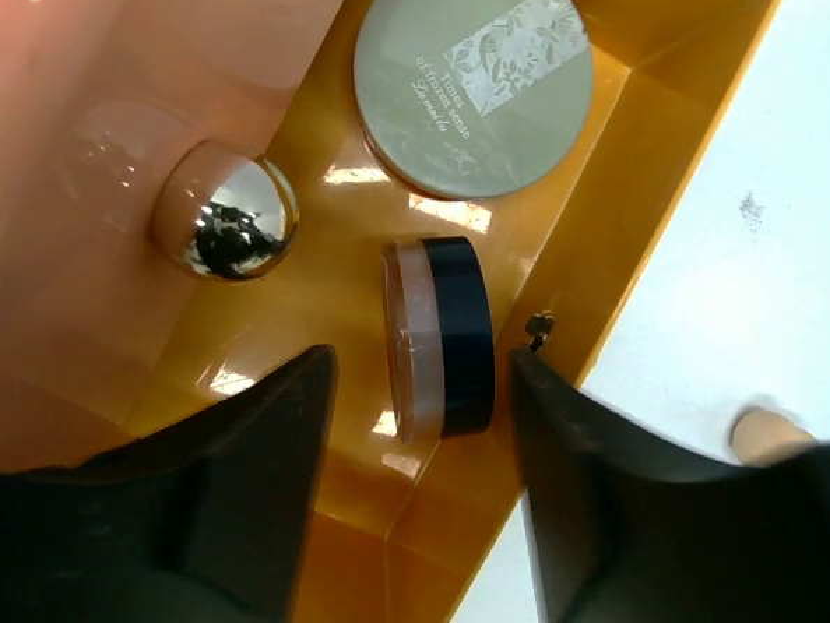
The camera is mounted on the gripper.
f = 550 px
Using a heat-style depth colormap where near is light and far is dark, would the knob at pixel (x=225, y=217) or the round compact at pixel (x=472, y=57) be the darker patch? Answer the knob or the round compact.
The round compact

A list sorted from nearest to farthest from the camera puts the knob before the round compact. Is that order correct or wrong?
Correct

If the robot turns its camera a little to the left, does the knob move toward the middle of the view?
Yes

Dragging a cursor across the photo from the left edge to the right edge, which would it pass first, the knob or the round compact?
The knob

